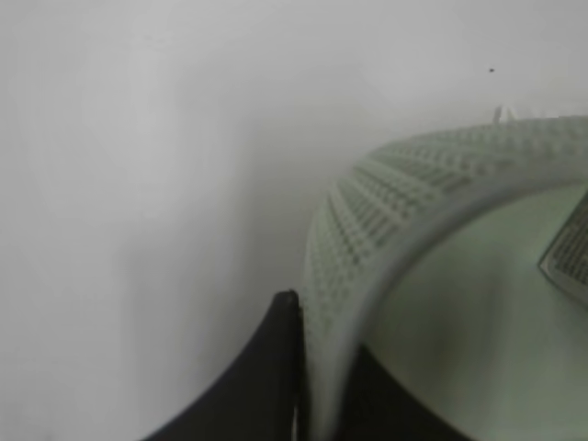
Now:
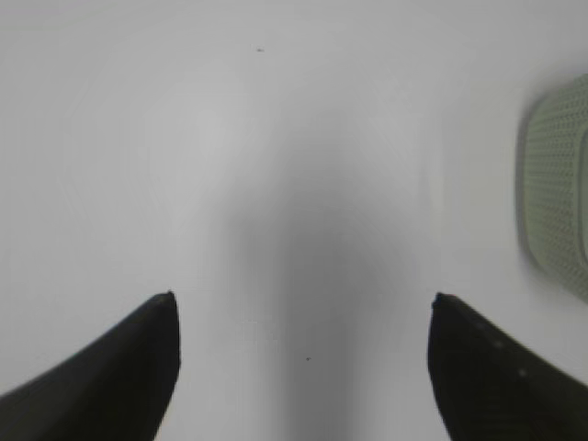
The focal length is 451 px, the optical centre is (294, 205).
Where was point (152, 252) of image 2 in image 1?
out of view
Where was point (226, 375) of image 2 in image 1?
out of view
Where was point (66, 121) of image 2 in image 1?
out of view
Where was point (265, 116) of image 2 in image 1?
out of view
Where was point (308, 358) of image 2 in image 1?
out of view
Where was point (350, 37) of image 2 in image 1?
out of view
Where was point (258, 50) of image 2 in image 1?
out of view
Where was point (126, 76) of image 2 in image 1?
out of view
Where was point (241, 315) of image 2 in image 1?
out of view
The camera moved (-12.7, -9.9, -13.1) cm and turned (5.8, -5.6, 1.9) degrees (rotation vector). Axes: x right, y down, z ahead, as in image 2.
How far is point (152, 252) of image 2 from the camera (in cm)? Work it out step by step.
In image 1: out of view, so can't triangulate
Depth ≈ 30.6 cm
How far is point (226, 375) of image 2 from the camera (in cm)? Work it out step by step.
In image 1: out of view, so can't triangulate
Depth ≈ 31.8 cm
